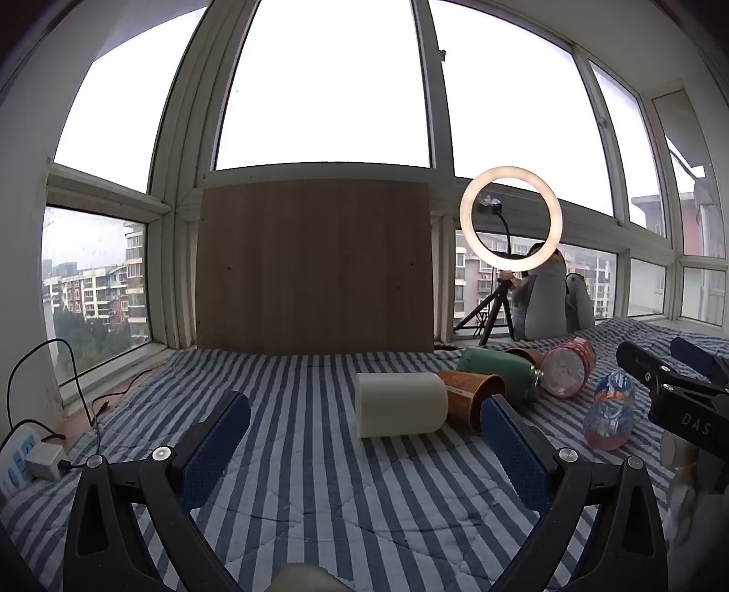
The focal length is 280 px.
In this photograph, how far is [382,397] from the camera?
10.83 inches

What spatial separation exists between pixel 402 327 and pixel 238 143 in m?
0.651

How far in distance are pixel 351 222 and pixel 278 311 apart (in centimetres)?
25.5

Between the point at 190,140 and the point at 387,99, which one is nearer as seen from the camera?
the point at 190,140

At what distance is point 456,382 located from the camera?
12.55 inches

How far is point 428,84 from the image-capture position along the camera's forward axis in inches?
24.42

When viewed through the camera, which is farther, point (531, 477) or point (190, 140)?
point (190, 140)

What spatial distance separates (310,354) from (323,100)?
680 millimetres

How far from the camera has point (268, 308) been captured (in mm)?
591

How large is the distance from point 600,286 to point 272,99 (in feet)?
4.400

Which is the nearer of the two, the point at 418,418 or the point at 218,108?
the point at 418,418

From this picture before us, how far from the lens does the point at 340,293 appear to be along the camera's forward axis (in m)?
0.609

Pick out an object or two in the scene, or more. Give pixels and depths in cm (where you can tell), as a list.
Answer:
- orange-brown cup (473, 395): 28.1 cm
- cream cup (401, 402): 27.5 cm
- striped blanket (295, 377): 46.9 cm
- wooden board (314, 263): 60.1 cm
- power strip (28, 460)

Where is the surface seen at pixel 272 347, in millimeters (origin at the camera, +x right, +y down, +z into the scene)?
(-206, 80, 593)

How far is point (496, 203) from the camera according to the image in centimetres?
63.7

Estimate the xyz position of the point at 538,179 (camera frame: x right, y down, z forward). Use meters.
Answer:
(0.386, -0.295, 0.491)

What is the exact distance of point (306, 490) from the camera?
8.16 inches

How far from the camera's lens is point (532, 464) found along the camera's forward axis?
6.4 cm
